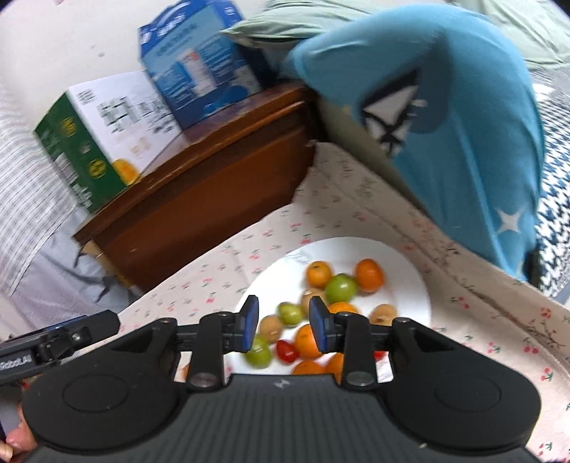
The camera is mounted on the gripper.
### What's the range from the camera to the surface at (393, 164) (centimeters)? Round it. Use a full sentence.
From the viewpoint of this photo, the surface at (393, 164) is 19 cm away.

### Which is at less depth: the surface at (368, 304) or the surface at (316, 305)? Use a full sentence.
Comparing the surface at (368, 304) and the surface at (316, 305), the smaller distance from the camera belongs to the surface at (316, 305).

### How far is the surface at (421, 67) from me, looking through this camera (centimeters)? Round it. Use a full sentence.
The distance between the lens and the surface at (421, 67) is 11 cm.

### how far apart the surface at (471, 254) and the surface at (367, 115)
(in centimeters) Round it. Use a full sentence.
From the surface at (471, 254) to the surface at (367, 115) it is 14 cm.

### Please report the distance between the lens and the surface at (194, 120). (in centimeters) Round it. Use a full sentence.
The camera is separated from the surface at (194, 120) by 57 cm.

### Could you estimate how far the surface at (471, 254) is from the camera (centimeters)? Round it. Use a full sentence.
From the viewpoint of this photo, the surface at (471, 254) is 15 cm away.

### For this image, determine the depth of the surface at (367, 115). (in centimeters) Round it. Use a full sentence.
From where the picture was taken, the surface at (367, 115) is about 21 cm away.

